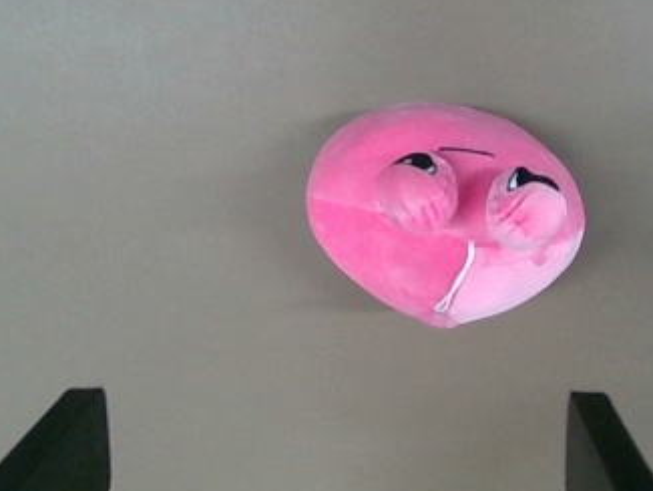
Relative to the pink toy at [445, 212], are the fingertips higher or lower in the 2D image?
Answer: Lower.
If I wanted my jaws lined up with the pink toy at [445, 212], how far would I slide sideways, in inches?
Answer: 1.6 inches to the right.
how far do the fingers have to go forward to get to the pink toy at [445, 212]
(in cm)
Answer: 26.0 centimetres.
